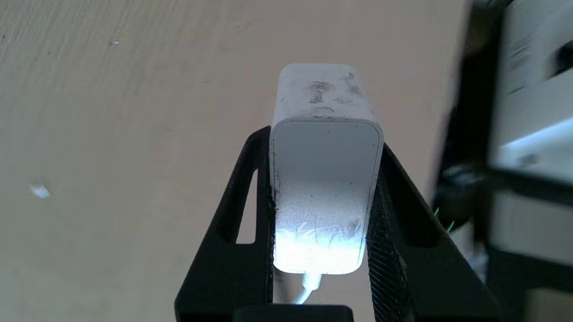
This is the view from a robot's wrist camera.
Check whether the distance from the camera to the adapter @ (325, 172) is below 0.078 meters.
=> no
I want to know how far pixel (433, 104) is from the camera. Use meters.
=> The depth is 0.321 meters.
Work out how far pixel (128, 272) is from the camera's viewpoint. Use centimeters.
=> Looks like 27.3 centimeters.
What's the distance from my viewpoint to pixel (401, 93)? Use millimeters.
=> That's 318 millimeters.
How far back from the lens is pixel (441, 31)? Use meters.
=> 0.329 meters from the camera.
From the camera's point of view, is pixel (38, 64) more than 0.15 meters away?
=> yes
